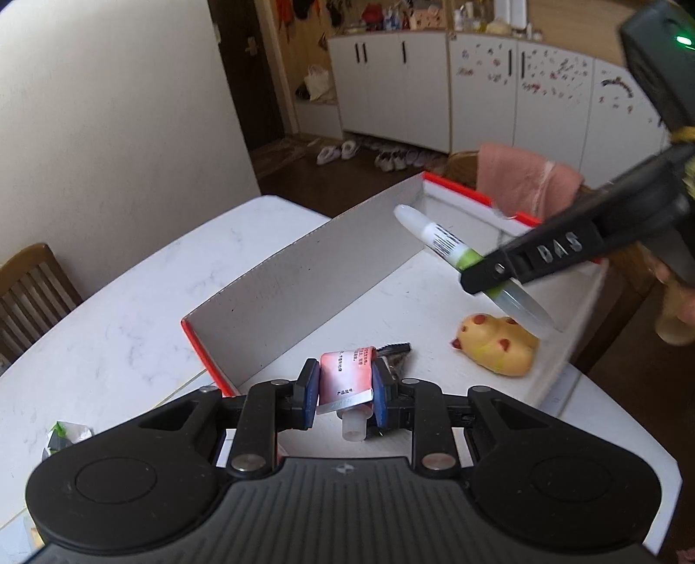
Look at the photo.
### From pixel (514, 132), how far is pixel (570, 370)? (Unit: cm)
about 163.5 centimetres

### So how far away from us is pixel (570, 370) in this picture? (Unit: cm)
about 25.1 centimetres

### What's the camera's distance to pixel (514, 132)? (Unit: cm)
about 142.0 centimetres

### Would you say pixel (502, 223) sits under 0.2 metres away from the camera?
no

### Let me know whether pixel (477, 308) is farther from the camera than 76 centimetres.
no

